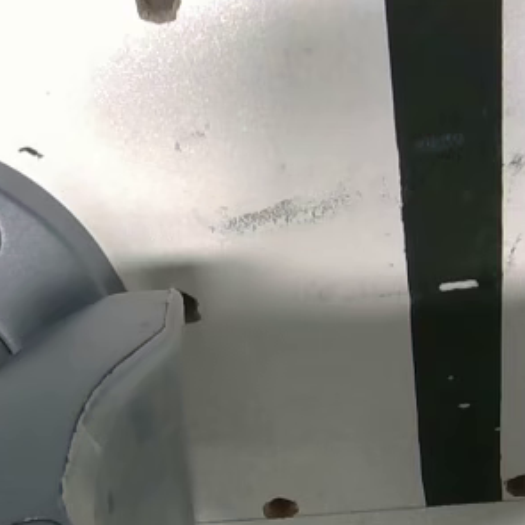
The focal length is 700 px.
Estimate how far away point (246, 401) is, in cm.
17.9
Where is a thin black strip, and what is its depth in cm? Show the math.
Position in the image: (449, 218)
Edge pixels: (403, 220), (501, 219)
Apparent size = sqrt((501 - 403)**2 + (220 - 219)**2) = 98 px
Real size ~ 2.0 cm
Depth = focal length * real size / apparent size = 700 * 2.0 / 98 = 14.3 cm
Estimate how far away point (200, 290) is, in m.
0.162
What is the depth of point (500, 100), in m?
0.132
